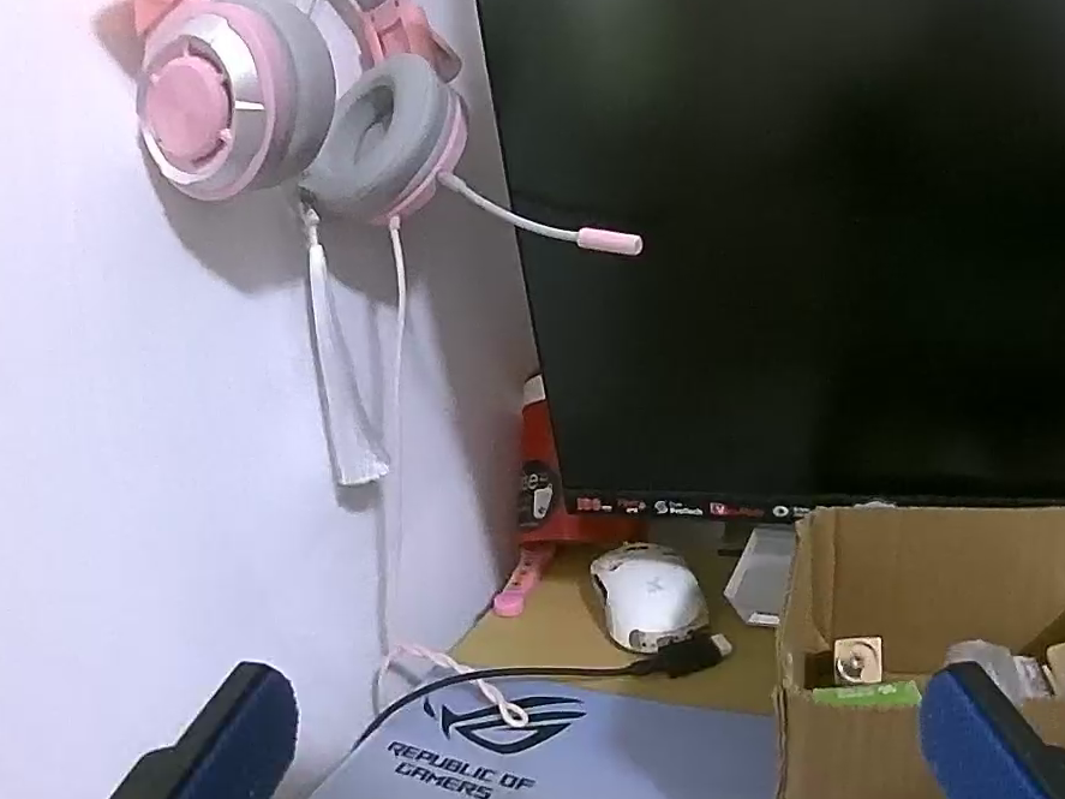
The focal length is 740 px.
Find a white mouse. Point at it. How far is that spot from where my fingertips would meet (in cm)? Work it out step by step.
Where the fingertips would meet: pixel (608, 649), depth ≈ 13.1 cm
White mouse: pixel (656, 601), depth ≈ 44.1 cm
Ahead = object depth − fingertip depth = 44.1 − 13.1 = 31.0 cm
Right of the fingertips ≈ 2.8 cm
Down from the fingertips ≈ 5.3 cm
Straight-line distance = √(ahead² + right² + down²) = √(31.0² + 2.8² + 5.3²) = 31.6 cm
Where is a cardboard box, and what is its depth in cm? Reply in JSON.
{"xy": [922, 579], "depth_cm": 34.7}
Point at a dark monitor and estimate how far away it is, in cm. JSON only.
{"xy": [1036, 150], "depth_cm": 26.0}
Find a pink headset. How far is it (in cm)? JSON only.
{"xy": [243, 102], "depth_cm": 24.5}
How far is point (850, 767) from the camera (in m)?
0.221
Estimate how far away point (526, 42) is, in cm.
31.3
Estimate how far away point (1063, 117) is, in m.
0.249
